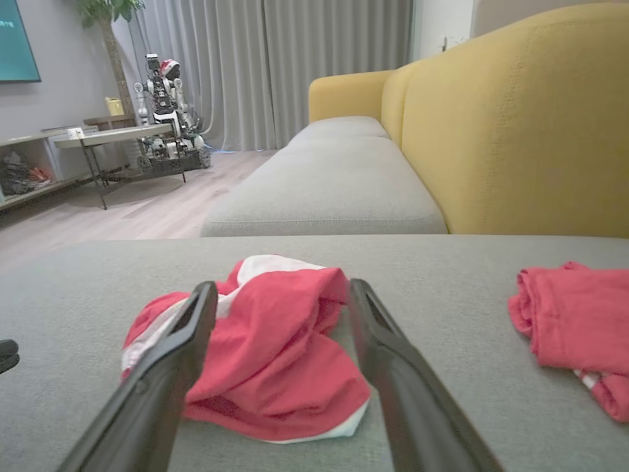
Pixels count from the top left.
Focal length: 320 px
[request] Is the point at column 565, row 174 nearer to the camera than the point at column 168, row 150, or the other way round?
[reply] the point at column 565, row 174
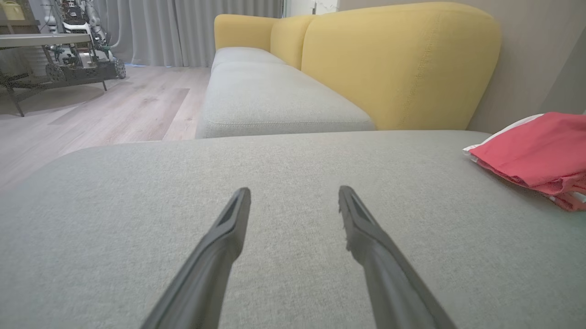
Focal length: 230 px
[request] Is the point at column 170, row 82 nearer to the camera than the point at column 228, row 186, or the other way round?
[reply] the point at column 228, row 186
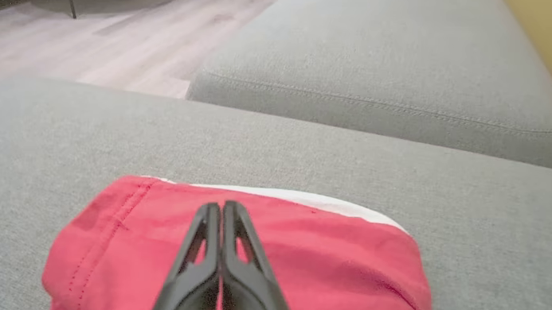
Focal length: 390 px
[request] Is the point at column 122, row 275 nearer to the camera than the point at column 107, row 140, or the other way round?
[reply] the point at column 122, row 275
